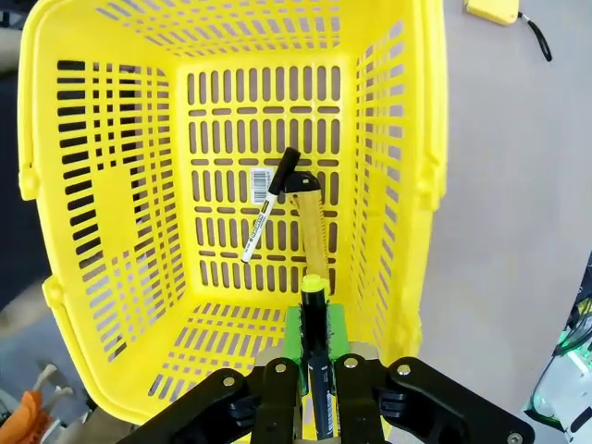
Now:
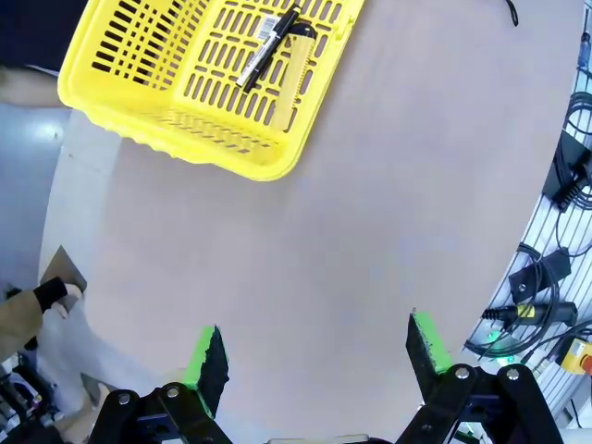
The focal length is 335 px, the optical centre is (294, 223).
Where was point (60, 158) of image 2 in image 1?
hidden
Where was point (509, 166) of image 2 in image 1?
[563, 232]
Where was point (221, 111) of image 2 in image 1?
[253, 292]
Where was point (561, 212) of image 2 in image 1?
out of view
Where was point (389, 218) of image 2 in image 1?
[457, 329]
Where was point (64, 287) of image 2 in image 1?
hidden
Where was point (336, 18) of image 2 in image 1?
[339, 143]
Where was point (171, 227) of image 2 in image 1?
hidden
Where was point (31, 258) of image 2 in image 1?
hidden
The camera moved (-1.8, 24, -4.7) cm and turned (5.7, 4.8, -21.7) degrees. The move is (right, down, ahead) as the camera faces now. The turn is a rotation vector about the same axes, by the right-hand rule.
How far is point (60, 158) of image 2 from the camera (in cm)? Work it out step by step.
Match in image 1: hidden, so can't triangulate
Estimated depth ~ 147.6 cm
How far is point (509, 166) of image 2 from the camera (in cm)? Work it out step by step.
Match in image 1: (563, 232)
Lens distortion: too large to triangulate
Estimated depth ~ 38.6 cm
